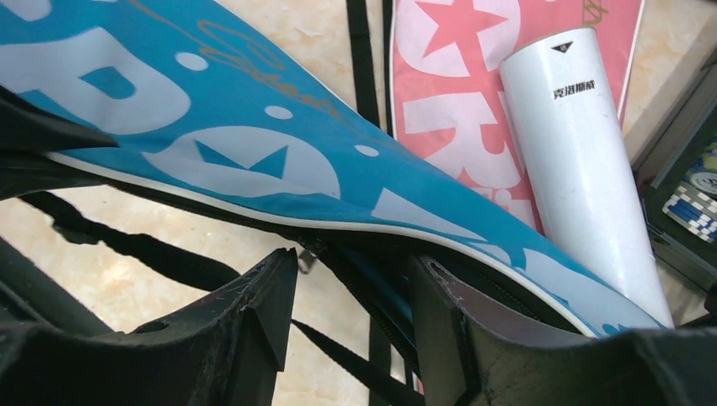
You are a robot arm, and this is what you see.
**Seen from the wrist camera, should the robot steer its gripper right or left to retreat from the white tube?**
left

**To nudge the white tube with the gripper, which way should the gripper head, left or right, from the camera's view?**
right

